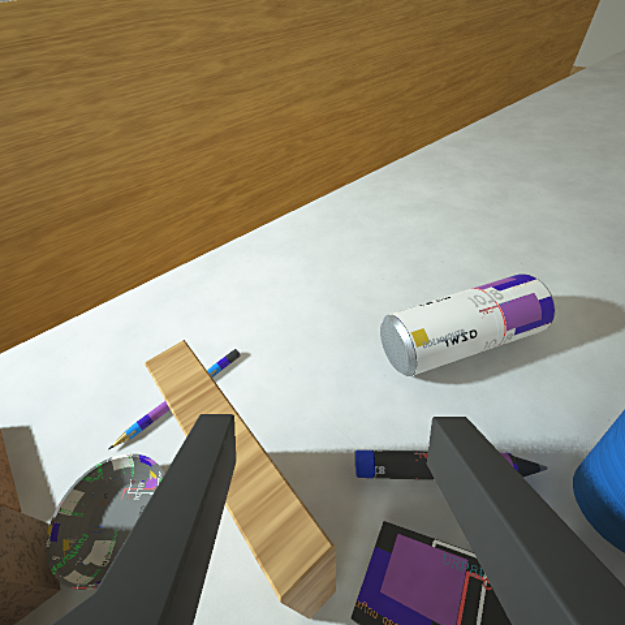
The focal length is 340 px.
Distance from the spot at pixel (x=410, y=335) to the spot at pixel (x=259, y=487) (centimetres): 18.0
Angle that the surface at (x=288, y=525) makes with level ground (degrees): 0
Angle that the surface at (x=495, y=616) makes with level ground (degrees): 36
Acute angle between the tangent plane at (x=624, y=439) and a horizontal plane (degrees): 83
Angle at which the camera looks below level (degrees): 47
